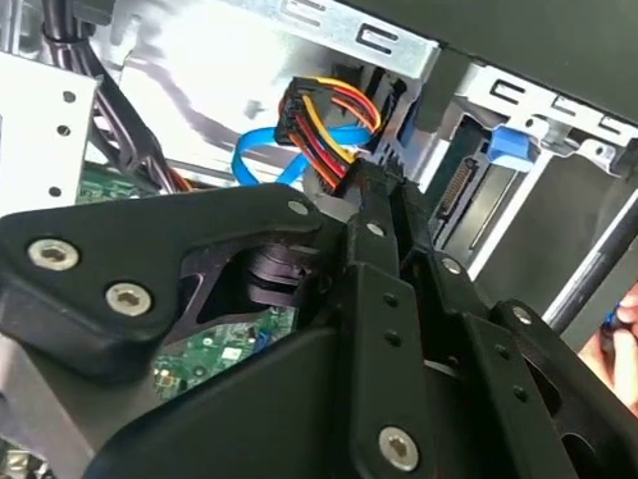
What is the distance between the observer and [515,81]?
0.503ft

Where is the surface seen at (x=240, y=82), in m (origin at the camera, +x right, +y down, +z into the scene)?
(-0.047, -0.094, 0.306)

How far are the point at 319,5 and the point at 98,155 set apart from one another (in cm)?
21.4

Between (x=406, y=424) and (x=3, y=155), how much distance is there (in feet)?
0.446

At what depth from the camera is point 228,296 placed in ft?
0.350

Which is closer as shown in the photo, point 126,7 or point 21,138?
point 21,138

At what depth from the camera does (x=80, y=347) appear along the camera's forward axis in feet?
0.218

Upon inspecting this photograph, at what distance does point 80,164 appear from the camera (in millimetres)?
151

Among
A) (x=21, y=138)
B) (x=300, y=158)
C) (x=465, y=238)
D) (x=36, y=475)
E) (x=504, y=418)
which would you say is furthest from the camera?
(x=36, y=475)

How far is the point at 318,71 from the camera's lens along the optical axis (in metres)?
0.310

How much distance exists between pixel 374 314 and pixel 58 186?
113 mm

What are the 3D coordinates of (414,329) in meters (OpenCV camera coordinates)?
(0.016, 0.015, 0.087)

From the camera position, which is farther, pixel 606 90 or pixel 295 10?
pixel 606 90

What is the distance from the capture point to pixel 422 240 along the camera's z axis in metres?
0.137

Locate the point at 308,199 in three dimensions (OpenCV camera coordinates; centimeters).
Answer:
(-0.2, -0.9, 11.9)

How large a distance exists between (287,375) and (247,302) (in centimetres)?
3.5

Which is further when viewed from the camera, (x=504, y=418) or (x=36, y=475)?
(x=36, y=475)

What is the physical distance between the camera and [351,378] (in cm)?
7.2

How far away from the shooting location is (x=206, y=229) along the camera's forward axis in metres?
0.091

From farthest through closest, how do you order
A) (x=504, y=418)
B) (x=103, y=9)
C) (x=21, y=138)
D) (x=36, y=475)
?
1. (x=36, y=475)
2. (x=21, y=138)
3. (x=103, y=9)
4. (x=504, y=418)

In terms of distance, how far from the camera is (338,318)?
3.55 inches

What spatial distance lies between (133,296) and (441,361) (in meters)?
0.061
